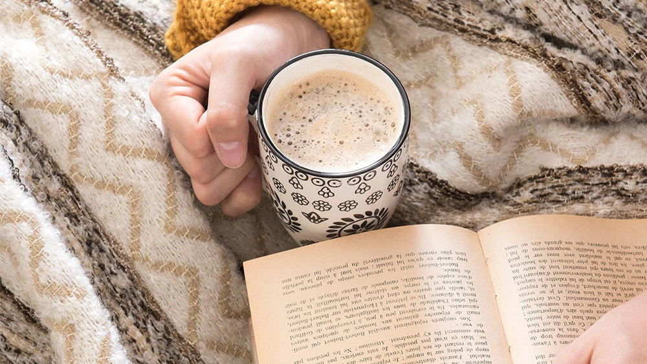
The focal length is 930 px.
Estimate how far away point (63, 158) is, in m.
0.561
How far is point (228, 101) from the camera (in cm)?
52.2
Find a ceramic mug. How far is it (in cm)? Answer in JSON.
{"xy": [331, 191], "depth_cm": 50.5}
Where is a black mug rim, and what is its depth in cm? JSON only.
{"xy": [334, 174], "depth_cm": 49.4}
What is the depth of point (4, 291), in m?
0.530
